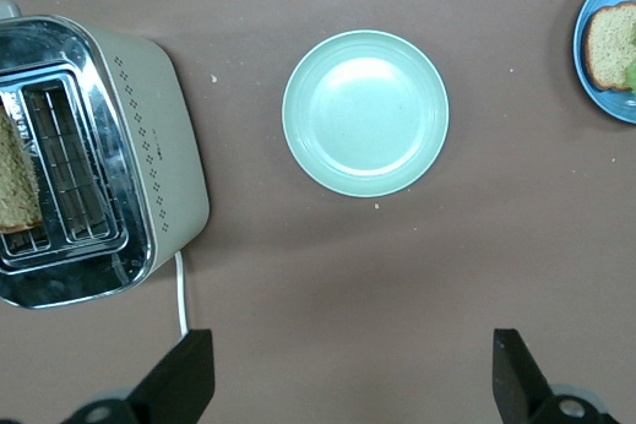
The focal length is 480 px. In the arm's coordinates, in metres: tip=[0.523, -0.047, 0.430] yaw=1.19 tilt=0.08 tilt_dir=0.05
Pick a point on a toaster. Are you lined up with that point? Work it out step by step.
Toaster: pixel (91, 96)
Going straight down, the gripper lands at: (365, 154)
Gap right in the picture ≈ -0.226 m
Gap up in the picture ≈ 0.082 m
Picture right, in the arm's axes = (cos(yaw), sin(yaw)) = (cos(1.19), sin(1.19)) = (0.372, 0.928)
Picture up, in the arm's axes = (-sin(yaw), cos(yaw)) = (-0.928, 0.372)
Move = gap right * picture right + gap up * picture up = -0.226 * (0.372, 0.928) + 0.082 * (-0.928, 0.372) = (-0.160, -0.179) m
Target = tip + move = (0.523, -0.047) + (-0.160, -0.179) = (0.363, -0.226) m
Distance to move = sqrt((-0.160)^2 + (-0.179)^2) = 0.240 m
Lined up (within 0.02 m)? 0.240 >= 0.02, so no
